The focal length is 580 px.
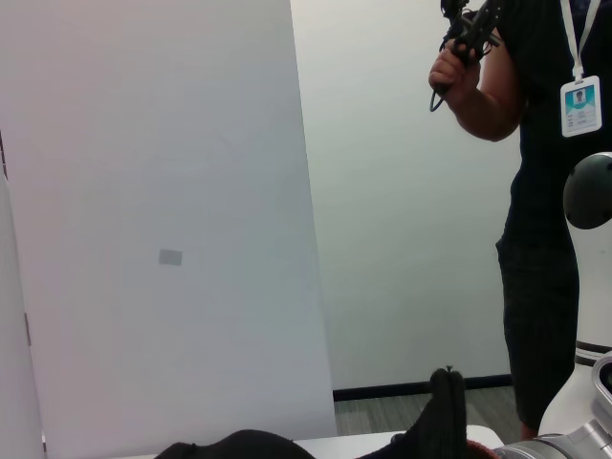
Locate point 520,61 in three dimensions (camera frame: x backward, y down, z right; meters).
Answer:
(-1.185, -0.344, 0.445)

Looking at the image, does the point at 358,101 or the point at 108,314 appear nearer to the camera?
the point at 108,314

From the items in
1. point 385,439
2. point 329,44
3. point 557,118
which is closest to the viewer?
point 385,439

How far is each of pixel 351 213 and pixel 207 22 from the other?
6.170 ft

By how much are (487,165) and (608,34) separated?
5.109 feet

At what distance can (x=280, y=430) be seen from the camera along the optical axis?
844 millimetres

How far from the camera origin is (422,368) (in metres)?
2.833

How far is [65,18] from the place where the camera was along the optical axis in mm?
783

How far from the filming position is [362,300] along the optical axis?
107.16 inches

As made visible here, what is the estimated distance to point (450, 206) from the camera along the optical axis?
2645mm

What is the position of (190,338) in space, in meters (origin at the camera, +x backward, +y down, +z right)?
(-0.830, 0.151, -0.155)

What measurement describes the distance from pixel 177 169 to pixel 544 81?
78.1 cm

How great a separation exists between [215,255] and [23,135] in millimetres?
303

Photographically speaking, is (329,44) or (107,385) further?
(329,44)

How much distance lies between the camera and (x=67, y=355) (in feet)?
2.691

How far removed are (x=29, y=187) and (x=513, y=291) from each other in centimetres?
99.5

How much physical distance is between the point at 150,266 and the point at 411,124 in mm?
1971

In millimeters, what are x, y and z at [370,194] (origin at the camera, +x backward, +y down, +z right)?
(-2619, -169, 319)

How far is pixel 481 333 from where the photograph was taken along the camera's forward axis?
2801 millimetres

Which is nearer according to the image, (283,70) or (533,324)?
(283,70)

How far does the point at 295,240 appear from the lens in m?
0.829

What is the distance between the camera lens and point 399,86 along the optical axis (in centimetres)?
255.8

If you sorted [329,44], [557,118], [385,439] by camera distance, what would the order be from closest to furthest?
[385,439] < [557,118] < [329,44]
